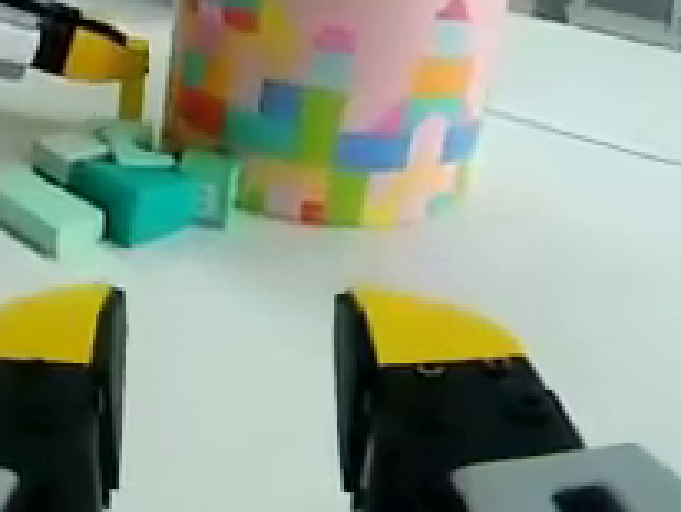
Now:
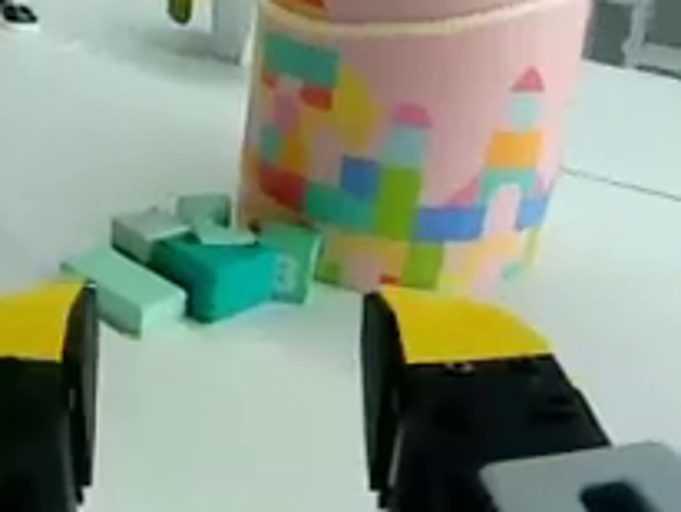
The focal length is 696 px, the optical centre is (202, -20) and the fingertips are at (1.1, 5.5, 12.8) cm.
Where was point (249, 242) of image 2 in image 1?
[169, 165]
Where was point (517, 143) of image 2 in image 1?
[443, 71]
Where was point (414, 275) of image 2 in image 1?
[338, 206]
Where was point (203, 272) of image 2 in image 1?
[122, 195]
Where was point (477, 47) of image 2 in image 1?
out of view
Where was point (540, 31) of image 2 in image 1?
out of view
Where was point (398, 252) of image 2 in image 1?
[320, 180]
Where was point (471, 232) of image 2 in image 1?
[395, 162]
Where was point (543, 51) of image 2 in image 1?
out of view
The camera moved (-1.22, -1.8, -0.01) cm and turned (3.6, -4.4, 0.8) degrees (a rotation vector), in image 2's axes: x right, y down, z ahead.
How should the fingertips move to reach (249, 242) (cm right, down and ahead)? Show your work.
Match in image 1: (169, 165)
Lens distortion: too large to triangulate
Depth: about 32.4 cm
Right of the camera: about 2.3 cm
Down from the camera: about 12.9 cm
Offset = (right, down, depth) - fingertips = (2.3, 12.9, 32.4) - (1.1, 5.5, 12.8) = (1.2, 7.4, 19.6) cm
Between the fingers? no
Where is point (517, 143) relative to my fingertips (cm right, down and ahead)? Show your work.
Match in image 1: (443, 71)
Lens distortion: too large to triangulate
Depth: about 32.1 cm
Right of the camera: about 16.0 cm
Down from the camera: about 8.3 cm
Offset = (right, down, depth) - fingertips = (16.0, 8.3, 32.1) - (1.1, 5.5, 12.8) = (14.9, 2.8, 19.3) cm
Between the fingers? no
